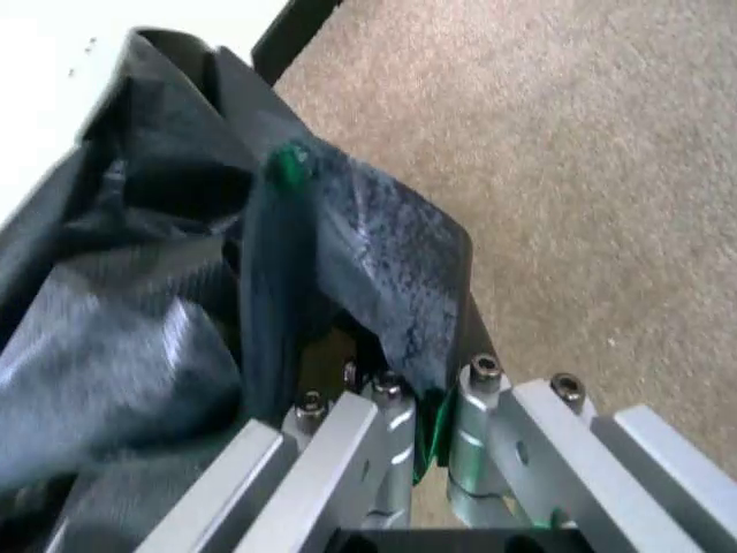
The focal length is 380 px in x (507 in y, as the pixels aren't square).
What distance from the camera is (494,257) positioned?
0.347 metres

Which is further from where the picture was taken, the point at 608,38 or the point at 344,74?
the point at 344,74

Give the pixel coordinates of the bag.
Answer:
[137, 310]

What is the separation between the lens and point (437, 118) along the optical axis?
410 millimetres

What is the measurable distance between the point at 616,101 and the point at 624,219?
82 millimetres

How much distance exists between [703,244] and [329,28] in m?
0.468

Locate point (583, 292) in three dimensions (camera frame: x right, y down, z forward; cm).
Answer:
(18.2, 0.7, 30.3)

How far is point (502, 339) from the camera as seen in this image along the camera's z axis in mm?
329

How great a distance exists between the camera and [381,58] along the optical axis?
471 mm

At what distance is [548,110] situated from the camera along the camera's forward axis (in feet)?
1.140

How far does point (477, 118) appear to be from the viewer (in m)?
0.385

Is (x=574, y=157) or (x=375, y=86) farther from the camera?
(x=375, y=86)

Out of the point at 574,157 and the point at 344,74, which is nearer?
the point at 574,157

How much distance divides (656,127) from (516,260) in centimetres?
13.5

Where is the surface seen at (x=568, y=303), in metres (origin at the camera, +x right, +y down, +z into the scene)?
(0.172, 0.014, 0.308)

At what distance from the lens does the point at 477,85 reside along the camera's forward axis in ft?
1.285

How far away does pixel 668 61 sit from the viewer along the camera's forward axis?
30.2cm

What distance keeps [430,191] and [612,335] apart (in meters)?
0.195
